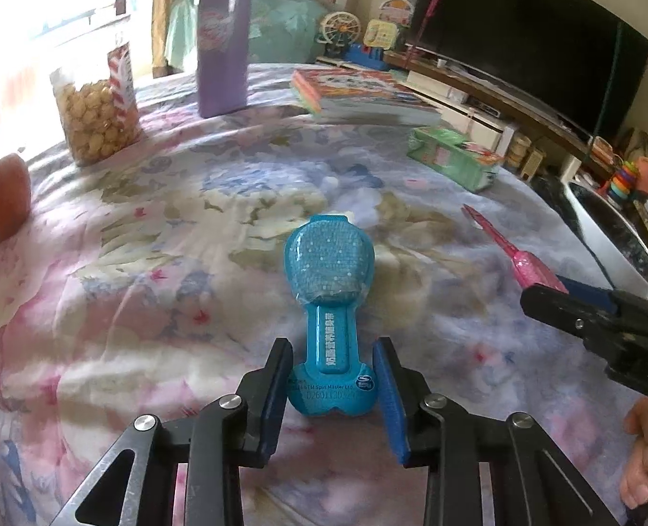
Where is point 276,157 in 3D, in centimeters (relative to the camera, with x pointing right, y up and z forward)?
(-3.8, 8.4, 22.4)

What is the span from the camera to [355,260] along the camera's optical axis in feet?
0.42

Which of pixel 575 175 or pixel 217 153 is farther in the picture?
pixel 575 175

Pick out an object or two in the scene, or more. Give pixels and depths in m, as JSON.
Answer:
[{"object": "floral tabletop", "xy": [138, 279], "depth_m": 0.132}]

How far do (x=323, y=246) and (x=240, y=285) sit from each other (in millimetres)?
44

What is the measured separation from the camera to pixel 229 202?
179 millimetres

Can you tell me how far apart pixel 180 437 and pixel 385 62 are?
161.8 centimetres

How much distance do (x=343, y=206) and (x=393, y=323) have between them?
0.09 m

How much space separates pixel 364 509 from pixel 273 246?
5.25 inches

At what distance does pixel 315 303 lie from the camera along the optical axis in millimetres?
120

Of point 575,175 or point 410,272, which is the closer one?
point 410,272

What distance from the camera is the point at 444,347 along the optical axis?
129 mm

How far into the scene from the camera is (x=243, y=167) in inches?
8.22

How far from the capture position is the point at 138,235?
6.01 inches

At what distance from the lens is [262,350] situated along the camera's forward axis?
4.71 inches

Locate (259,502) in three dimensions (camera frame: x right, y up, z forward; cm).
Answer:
(-2.4, -8.6, 7.9)

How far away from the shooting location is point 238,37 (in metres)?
0.23

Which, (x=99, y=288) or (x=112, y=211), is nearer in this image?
(x=99, y=288)
